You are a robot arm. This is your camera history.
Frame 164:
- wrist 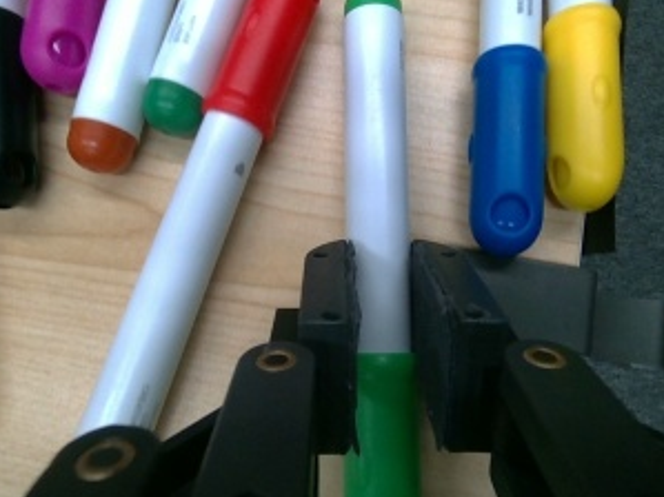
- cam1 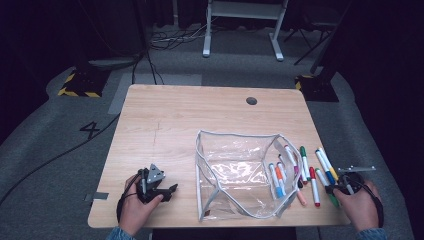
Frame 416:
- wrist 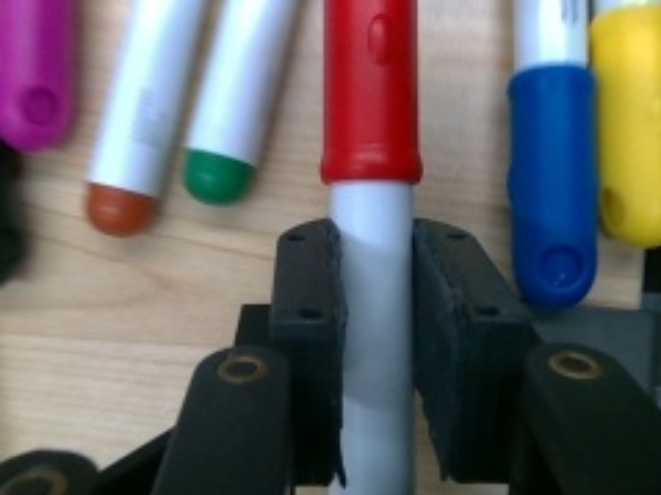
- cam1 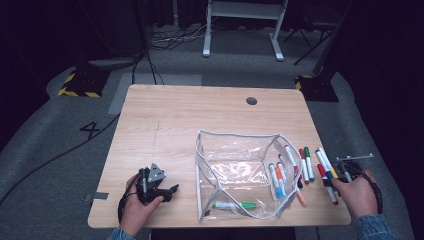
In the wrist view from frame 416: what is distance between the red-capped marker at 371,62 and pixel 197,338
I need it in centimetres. 7.4
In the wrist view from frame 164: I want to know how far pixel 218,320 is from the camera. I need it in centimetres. 11.7
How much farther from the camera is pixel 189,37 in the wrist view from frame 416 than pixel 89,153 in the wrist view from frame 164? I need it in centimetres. 2.3
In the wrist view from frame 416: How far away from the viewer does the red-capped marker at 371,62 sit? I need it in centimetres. 9.1
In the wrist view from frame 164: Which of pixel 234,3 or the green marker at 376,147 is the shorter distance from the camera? green marker at 376,147
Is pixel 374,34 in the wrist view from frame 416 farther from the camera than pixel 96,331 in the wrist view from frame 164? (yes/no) No.
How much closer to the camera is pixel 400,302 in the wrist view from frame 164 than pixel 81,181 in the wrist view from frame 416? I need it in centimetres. 4.6
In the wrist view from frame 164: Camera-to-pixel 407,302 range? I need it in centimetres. 9.1
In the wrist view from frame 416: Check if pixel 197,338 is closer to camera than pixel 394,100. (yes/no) No.
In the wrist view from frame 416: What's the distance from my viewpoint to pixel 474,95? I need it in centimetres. 13.2
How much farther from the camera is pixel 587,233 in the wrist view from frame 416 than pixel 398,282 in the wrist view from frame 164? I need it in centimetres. 2.5
